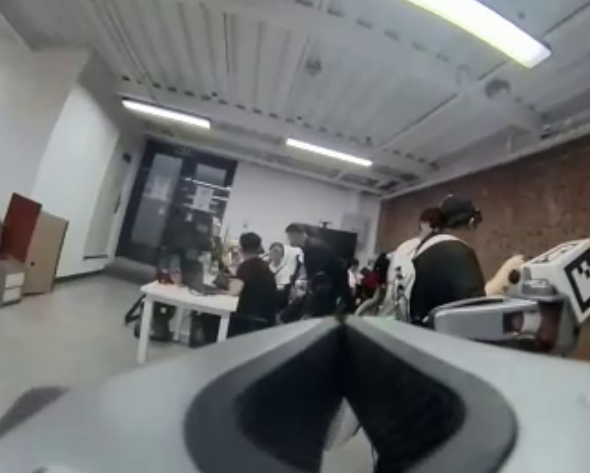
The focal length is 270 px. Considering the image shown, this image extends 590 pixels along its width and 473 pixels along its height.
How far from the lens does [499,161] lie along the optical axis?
2503 millimetres

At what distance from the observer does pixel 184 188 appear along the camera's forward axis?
15.134 ft

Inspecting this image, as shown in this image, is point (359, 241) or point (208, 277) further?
point (359, 241)

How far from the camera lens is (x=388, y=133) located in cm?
333.3

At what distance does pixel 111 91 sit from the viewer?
3244 millimetres

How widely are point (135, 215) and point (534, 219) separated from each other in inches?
228.37

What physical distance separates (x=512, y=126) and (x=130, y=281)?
6.18 m

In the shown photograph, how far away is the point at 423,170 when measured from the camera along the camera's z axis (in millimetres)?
4004

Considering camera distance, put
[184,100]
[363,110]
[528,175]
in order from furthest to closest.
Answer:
[184,100] → [363,110] → [528,175]

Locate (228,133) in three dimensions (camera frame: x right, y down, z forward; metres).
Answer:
(-1.069, -1.572, 4.046)

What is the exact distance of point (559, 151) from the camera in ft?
5.96

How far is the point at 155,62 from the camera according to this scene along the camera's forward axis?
8.954 feet

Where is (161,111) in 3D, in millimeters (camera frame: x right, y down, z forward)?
(-1742, -1508, 3108)

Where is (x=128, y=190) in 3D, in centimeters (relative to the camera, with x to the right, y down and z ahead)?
(-301.8, -73.6, 459.6)

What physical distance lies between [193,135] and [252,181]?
1263 millimetres

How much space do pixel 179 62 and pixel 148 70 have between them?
60.6 cm

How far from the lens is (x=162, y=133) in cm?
436.2

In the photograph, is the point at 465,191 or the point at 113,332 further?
the point at 465,191

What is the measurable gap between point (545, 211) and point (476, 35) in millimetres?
1924

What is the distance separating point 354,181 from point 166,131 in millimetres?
3398

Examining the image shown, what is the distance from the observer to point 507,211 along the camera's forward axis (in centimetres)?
246.5

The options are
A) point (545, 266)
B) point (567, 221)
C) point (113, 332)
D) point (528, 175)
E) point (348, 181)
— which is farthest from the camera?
point (348, 181)

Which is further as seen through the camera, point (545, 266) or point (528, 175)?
point (528, 175)
